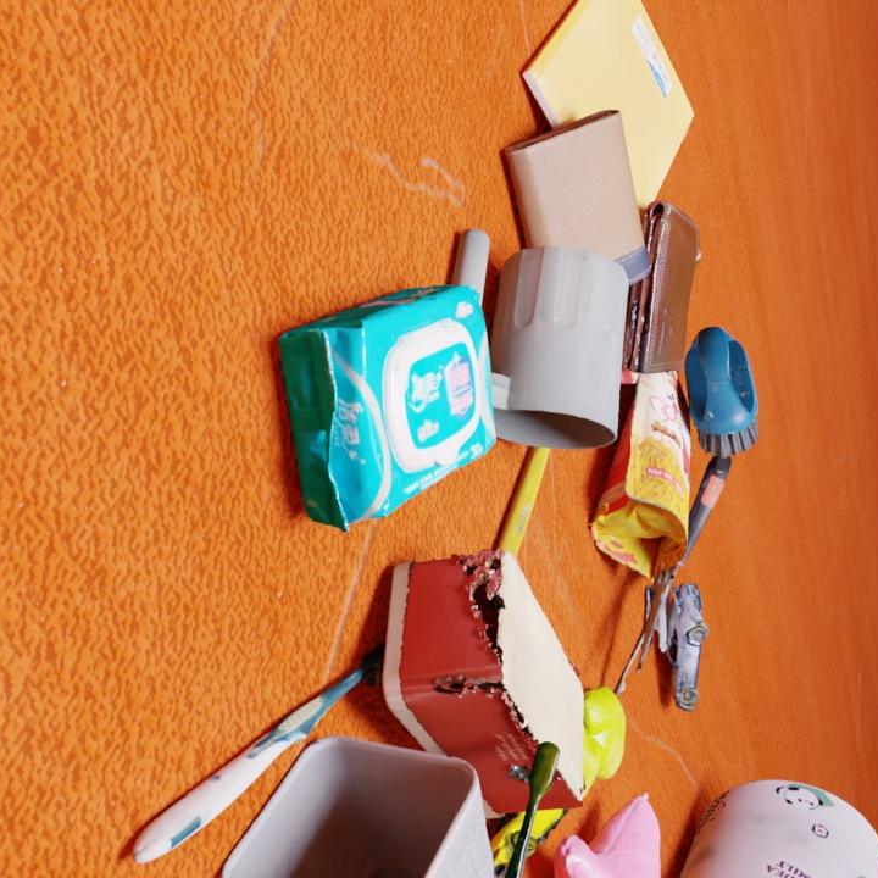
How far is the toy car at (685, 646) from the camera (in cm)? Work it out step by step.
Opposite edges: (688, 582), (688, 710)
Physical size across the view ≈ 11.4 cm
Size in pixels = 710 - 582 = 128 px
Focal length ≈ 1120 px
Depth = focal length · physical size / size in pixels = 1120 · 11.4 / 128 = 99.8 cm
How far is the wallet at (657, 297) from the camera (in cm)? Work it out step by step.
Opposite edges: (674, 206), (649, 372)
Physical size across the view ≈ 12.5 cm
Size in pixels = √((674 - 649)² + (372 - 206)²) = 168 px
Depth = focal length · physical size / size in pixels = 1120 · 12.5 / 168 = 83.3 cm
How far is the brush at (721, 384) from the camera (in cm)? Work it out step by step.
Opposite edges: (711, 327), (731, 455)
Physical size across the view ≈ 10.7 cm
Size in pixels = √((731 - 711)² + (455 - 327)²) = 130 px
Depth = focal length · physical size / size in pixels = 1120 · 10.7 / 130 = 92.2 cm
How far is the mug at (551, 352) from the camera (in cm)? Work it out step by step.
Opposite edges: (540, 247), (540, 447)
Physical size across the view ≈ 11.8 cm
Size in pixels = 447 - 247 = 200 px
Depth = focal length · physical size / size in pixels = 1120 · 11.8 / 200 = 66.1 cm
